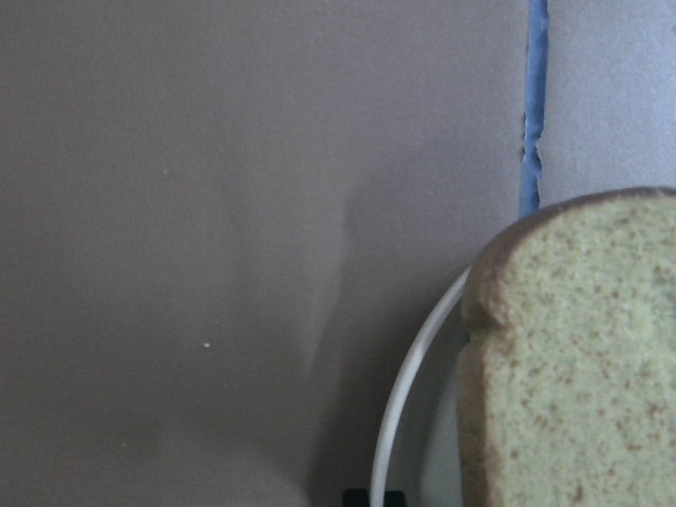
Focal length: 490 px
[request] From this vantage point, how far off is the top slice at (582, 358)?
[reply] Somewhere near 9.9 cm.
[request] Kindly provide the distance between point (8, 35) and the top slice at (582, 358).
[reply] 16.4 cm or so.
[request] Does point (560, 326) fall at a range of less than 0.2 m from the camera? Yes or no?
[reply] Yes.
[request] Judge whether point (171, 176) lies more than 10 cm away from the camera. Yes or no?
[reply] Yes.
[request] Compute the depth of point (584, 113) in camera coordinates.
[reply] It's roughly 20.5 cm from the lens.
